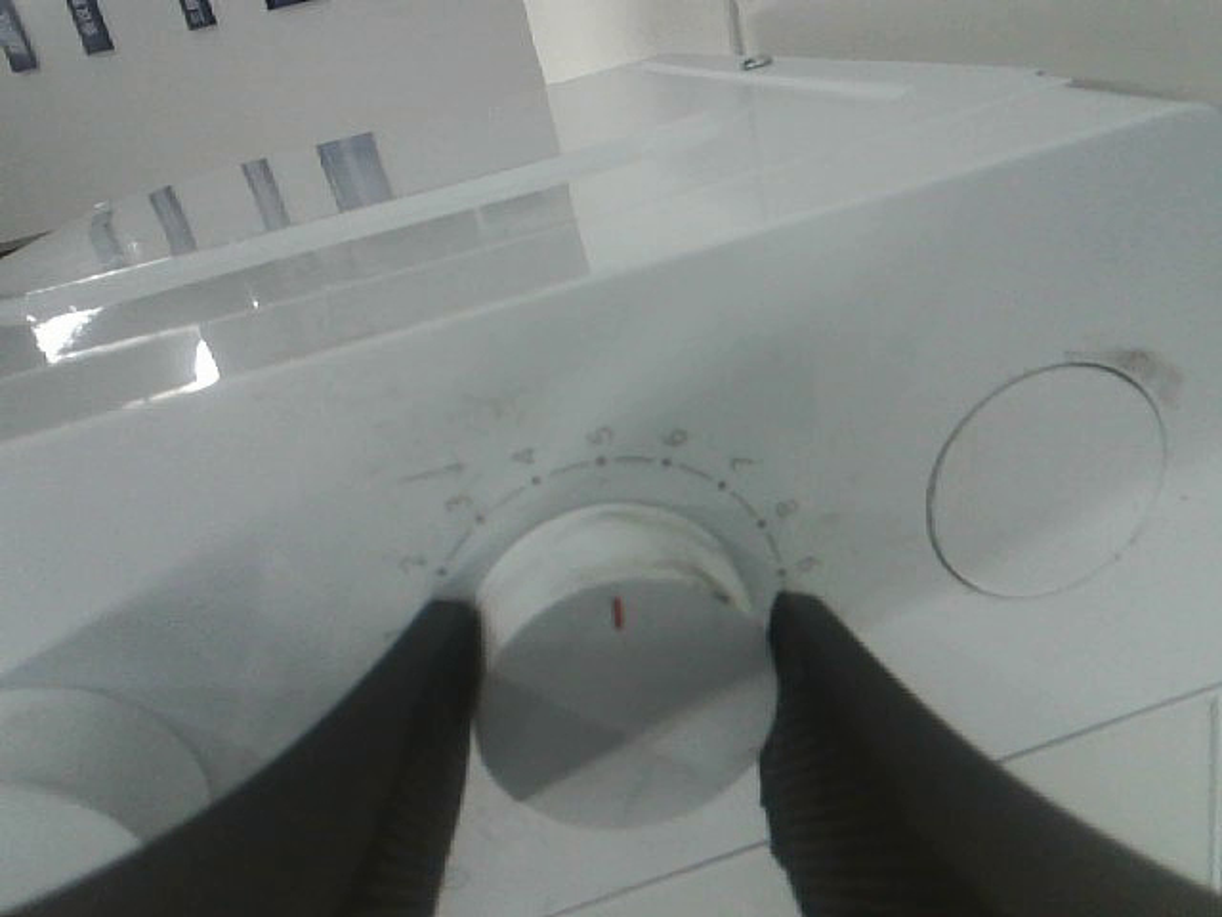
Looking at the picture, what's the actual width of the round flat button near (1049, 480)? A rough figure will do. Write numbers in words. Thirty-six millimetres
